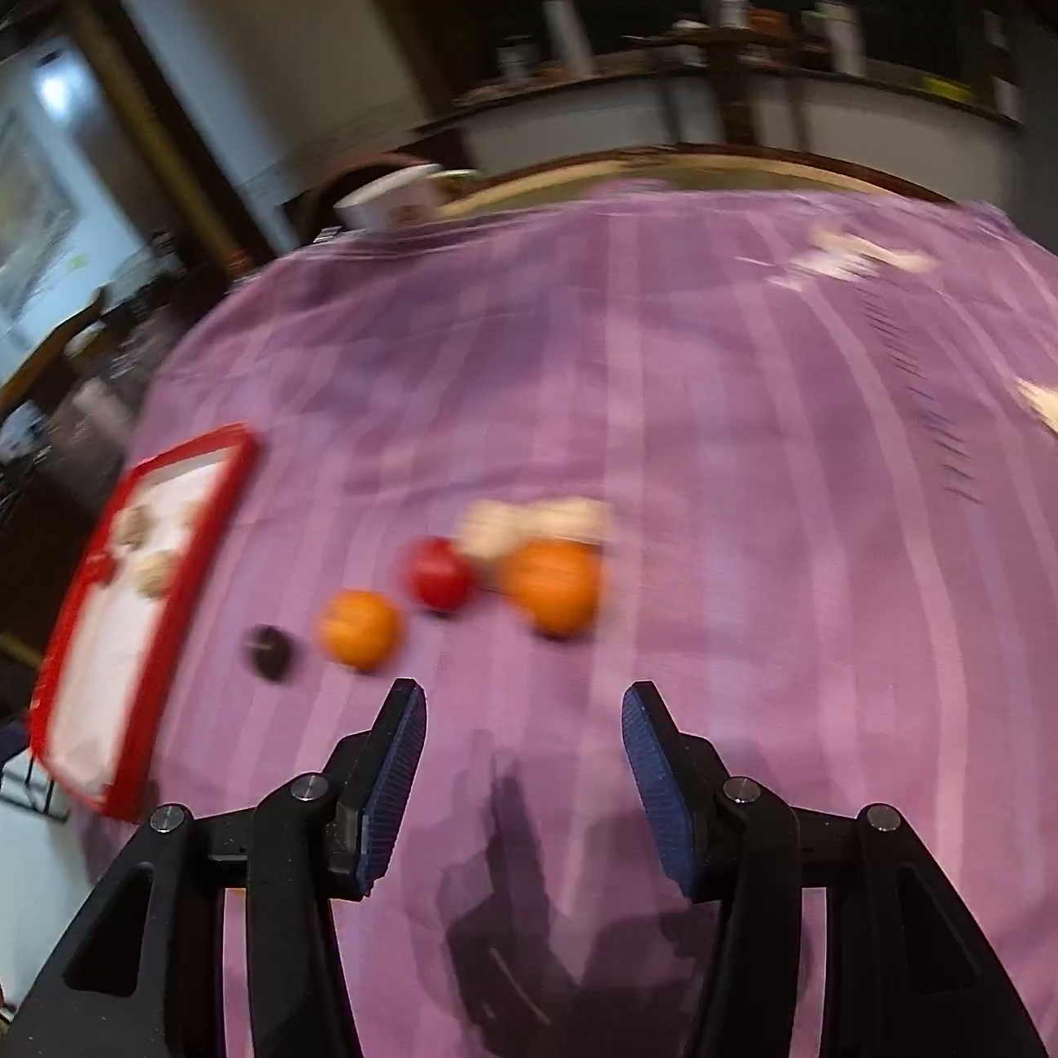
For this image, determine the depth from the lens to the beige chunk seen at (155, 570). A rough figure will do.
29 centimetres

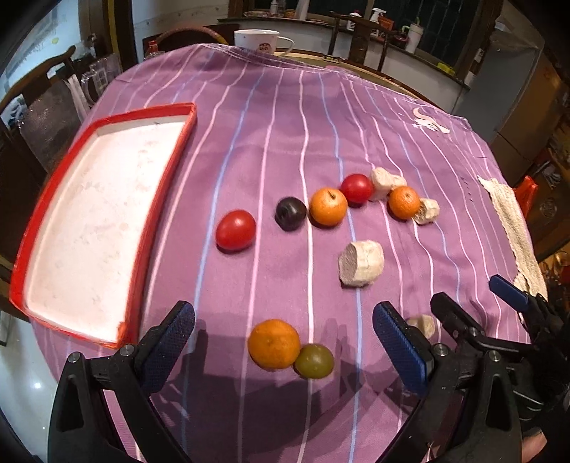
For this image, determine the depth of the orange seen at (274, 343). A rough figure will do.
12 centimetres

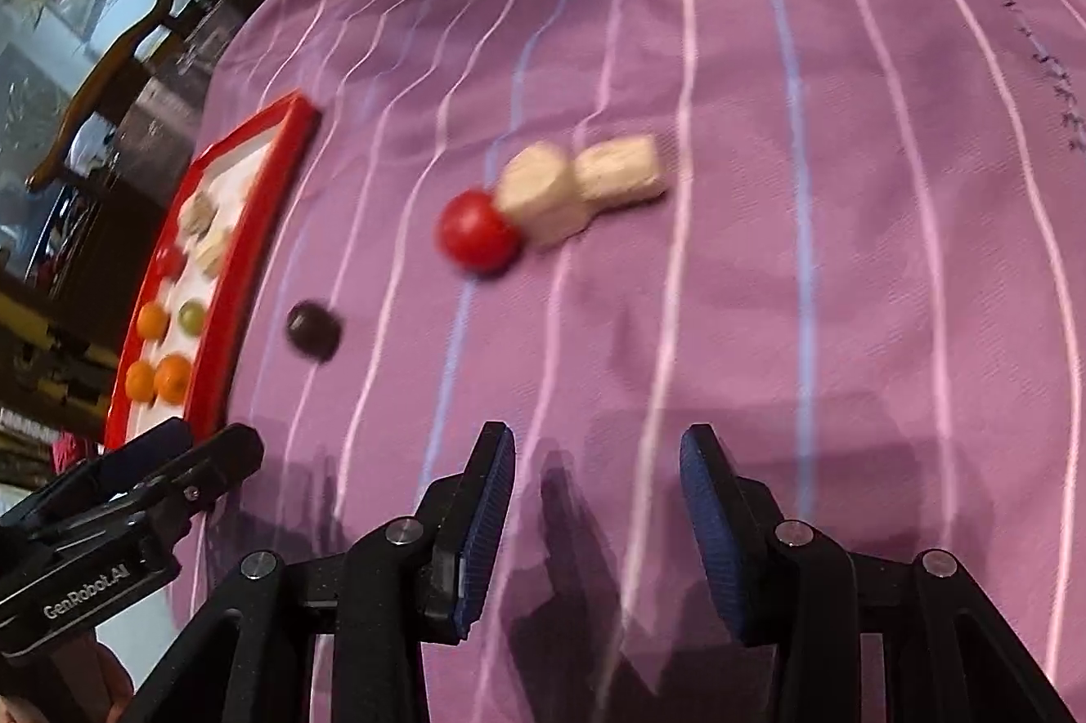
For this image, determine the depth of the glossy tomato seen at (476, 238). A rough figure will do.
18 centimetres

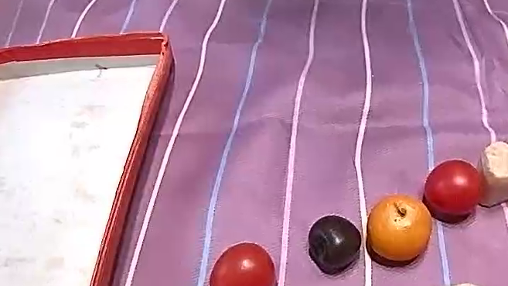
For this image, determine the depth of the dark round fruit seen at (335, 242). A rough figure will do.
24 centimetres

